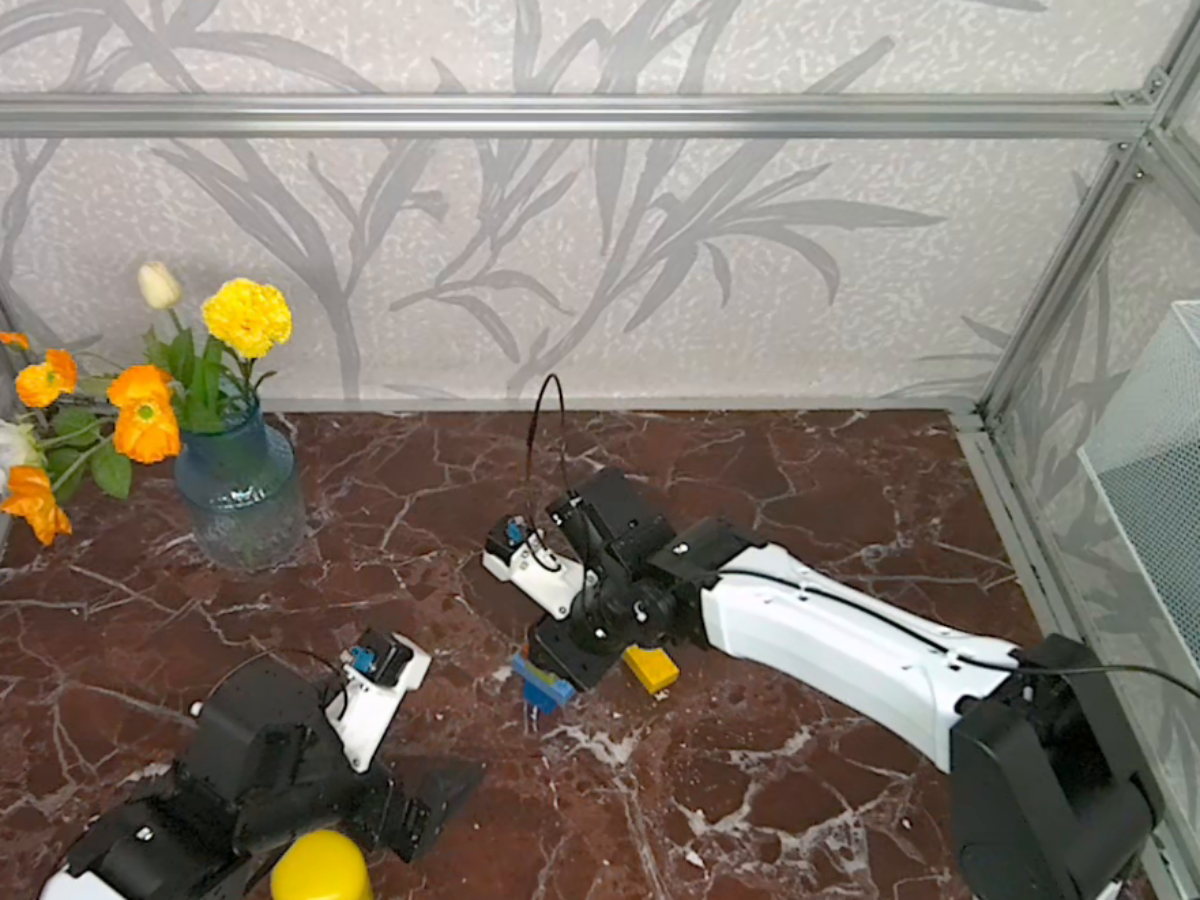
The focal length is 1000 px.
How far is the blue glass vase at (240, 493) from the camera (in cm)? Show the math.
Real size ≈ 11.1 cm
Opposite edges: (186, 508), (295, 478)
Size in pixels = √((295 − 186)² + (508 − 478)²) = 113 px
Depth = focal length × real size / size in pixels = 1000 × 11.1 / 113 = 98.2 cm
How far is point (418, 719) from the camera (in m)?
0.97
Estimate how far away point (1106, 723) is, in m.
0.50
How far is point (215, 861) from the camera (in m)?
0.58
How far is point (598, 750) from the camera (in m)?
0.95
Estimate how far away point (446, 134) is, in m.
1.01
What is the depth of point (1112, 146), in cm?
99.5
